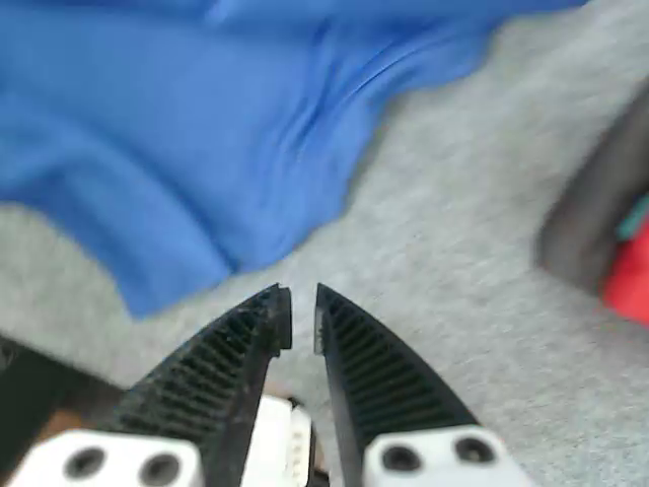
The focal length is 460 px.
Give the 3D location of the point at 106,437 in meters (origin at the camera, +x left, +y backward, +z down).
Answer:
(0.035, -0.076, 0.033)

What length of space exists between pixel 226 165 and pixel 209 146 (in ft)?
0.038

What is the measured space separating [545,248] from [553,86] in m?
0.072

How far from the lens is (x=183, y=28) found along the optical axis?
19.3cm

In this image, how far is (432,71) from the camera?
0.197 m

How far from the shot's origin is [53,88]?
20.5 centimetres

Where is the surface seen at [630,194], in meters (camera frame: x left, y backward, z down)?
(-0.131, -0.195, -0.019)

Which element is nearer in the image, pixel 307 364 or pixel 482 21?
pixel 482 21

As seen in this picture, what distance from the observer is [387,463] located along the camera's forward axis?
75 mm

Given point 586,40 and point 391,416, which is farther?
point 586,40

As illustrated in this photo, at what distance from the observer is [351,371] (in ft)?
0.330

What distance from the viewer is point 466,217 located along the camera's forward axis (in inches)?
8.81

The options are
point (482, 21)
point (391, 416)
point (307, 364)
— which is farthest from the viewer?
point (307, 364)

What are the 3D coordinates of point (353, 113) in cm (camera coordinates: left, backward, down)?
(-1.5, -20.5, -5.6)

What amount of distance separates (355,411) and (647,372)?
0.819 ft

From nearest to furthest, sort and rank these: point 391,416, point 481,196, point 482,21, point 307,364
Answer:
point 391,416 → point 482,21 → point 481,196 → point 307,364

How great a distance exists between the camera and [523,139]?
0.208 metres

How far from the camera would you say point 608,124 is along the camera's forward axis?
8.02 inches

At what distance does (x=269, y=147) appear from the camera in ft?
0.696

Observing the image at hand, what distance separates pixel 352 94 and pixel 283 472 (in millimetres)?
202

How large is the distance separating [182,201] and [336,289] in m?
0.090

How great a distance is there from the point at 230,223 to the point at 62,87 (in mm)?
95
